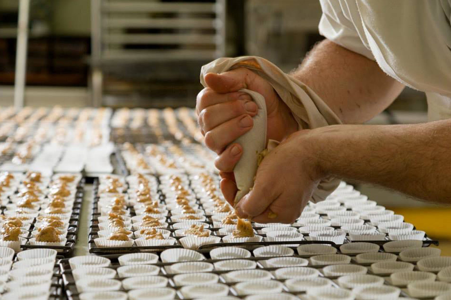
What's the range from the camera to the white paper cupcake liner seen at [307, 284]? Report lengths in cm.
94.7 cm or so.
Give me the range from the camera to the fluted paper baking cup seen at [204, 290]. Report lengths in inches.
36.6 in from the camera.
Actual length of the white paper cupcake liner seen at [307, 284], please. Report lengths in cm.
About 4.9 cm, I think.
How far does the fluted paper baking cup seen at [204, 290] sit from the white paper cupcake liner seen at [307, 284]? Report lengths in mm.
It's about 107 mm.
